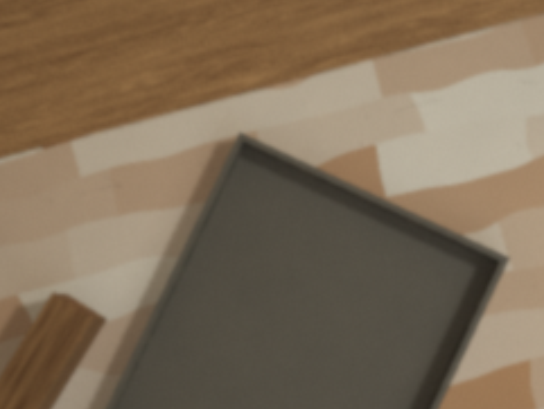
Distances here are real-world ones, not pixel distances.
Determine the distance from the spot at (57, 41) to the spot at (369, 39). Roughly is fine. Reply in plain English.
About 47 cm.
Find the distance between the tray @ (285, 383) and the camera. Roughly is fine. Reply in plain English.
I'd say 43 cm.
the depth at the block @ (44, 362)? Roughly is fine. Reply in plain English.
That's 42 cm.
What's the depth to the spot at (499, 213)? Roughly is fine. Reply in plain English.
Roughly 44 cm.
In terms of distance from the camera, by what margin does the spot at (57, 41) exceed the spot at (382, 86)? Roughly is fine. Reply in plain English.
73 cm behind.
